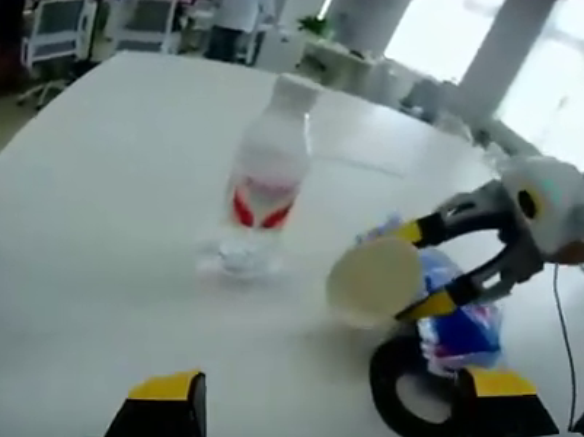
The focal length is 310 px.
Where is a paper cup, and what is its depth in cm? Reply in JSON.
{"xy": [373, 281], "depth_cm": 21.8}
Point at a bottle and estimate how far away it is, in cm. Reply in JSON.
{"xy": [273, 155], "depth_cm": 20.0}
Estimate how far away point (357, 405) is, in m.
0.224
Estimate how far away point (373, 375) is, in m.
0.249
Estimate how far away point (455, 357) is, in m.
0.231
